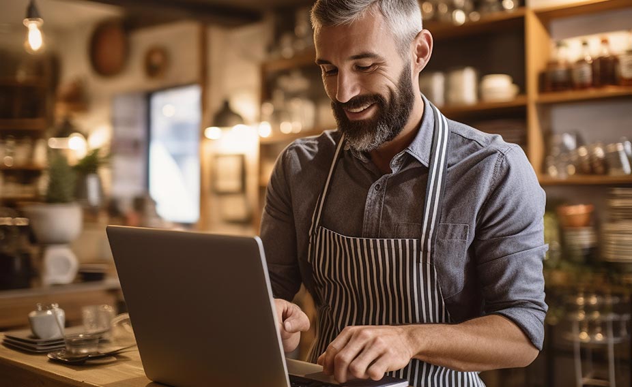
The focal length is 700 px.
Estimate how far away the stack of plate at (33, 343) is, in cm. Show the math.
Edges: (4, 333), (65, 347)
Physical size ≈ 14.4 cm
Apparent size = √((65 - 4)² + (347 - 333)²) = 63 px
Distance = focal length · physical size / apparent size = 700 · 14.4 / 63 = 160.0 cm
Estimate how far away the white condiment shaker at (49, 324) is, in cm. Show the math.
Edges: (28, 318), (65, 318)
Physical size ≈ 9.0 cm
Apparent size = 65 - 28 = 37 px
Distance = focal length · physical size / apparent size = 700 · 9.0 / 37 = 170.3 cm
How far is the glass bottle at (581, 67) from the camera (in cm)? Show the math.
Edges: (583, 40), (583, 88)
Physical size ≈ 23.8 cm
Apparent size = 88 - 40 = 48 px
Distance = focal length · physical size / apparent size = 700 · 23.8 / 48 = 347.1 cm
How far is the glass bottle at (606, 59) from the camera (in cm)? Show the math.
Edges: (604, 37), (605, 86)
Physical size ≈ 23.9 cm
Apparent size = √((605 - 604)² + (86 - 37)²) = 49 px
Distance = focal length · physical size / apparent size = 700 · 23.9 / 49 = 341.4 cm
